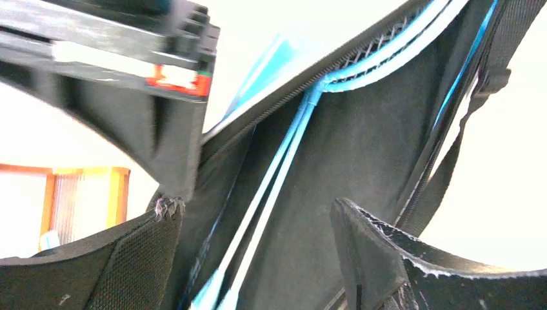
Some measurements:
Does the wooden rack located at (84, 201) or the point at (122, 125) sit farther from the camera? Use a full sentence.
Seen from the camera, of the wooden rack located at (84, 201) and the point at (122, 125) the further one is the wooden rack located at (84, 201).
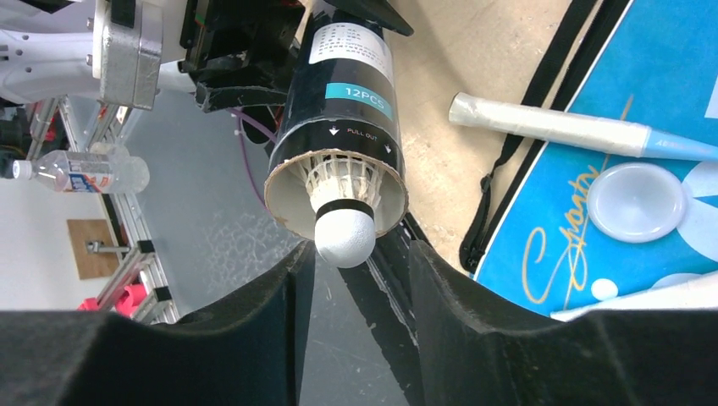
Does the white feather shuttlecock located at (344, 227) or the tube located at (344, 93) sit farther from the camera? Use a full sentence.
Seen from the camera, of the white feather shuttlecock located at (344, 227) and the tube located at (344, 93) the further one is the tube.
